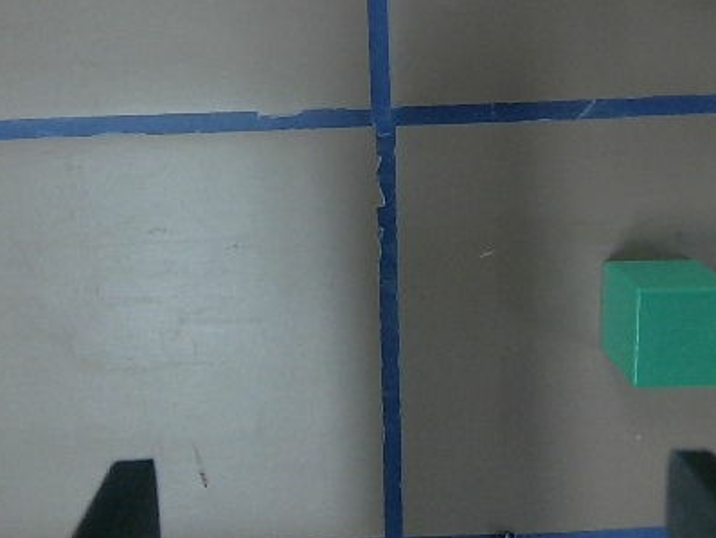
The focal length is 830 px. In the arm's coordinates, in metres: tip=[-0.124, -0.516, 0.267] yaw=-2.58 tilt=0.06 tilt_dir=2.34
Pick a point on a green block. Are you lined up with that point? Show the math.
Green block: pixel (670, 313)
Going straight down, the gripper lands at: (358, 196)
Error right in the image ≈ 0.144 m
Error up in the image ≈ -0.048 m
Image right, in the arm's axes = (cos(yaw), sin(yaw)) = (cos(-2.58), sin(-2.58)) = (-0.846, -0.533)
Image up, in the arm's axes = (-sin(yaw), cos(yaw)) = (0.533, -0.846)
Move = error right × image right + error up × image up = 0.144 × (-0.846, -0.533) + (-0.048) × (0.533, -0.846) = (-0.147, -0.036) m
Target = tip + move = (-0.124, -0.516) + (-0.147, -0.036) = (-0.271, -0.552) m
Length of the move = √((-0.147)² + (-0.036)²) = 0.151 m
Lined up (within 0.02 m)? 0.151 ≥ 0.02, so no
